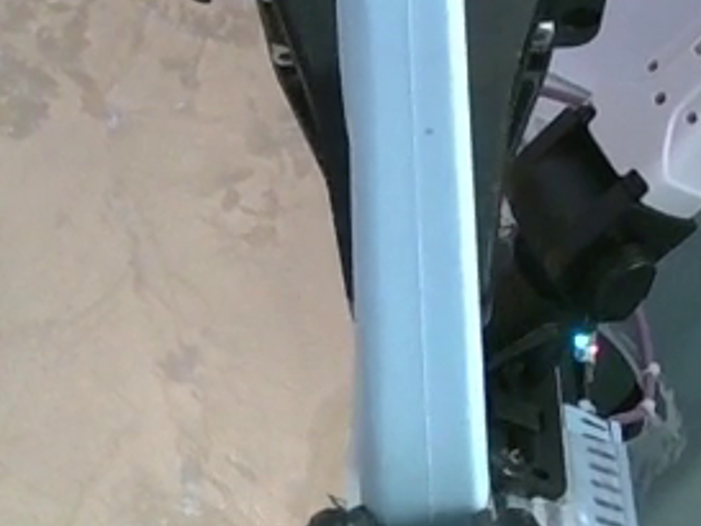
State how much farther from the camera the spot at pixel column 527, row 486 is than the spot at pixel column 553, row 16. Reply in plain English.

That's about 0.30 m.

